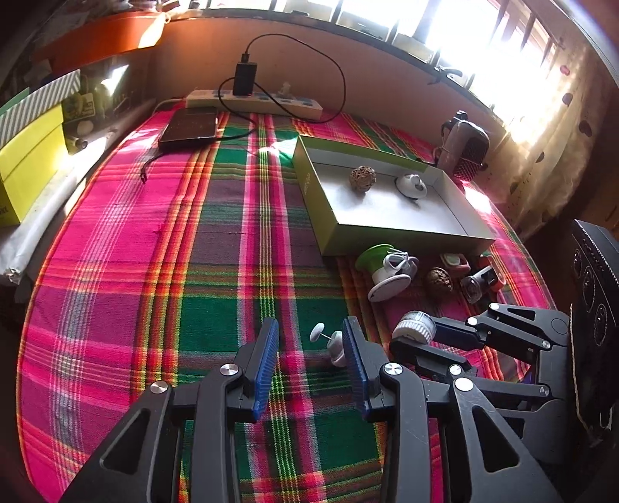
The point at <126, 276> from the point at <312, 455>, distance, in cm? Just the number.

16.5

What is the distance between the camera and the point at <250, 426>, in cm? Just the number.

10.4

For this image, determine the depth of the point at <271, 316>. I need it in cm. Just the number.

14.8

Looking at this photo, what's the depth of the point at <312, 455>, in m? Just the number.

0.101

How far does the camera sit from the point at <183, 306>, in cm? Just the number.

13.5

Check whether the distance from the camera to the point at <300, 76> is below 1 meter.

yep

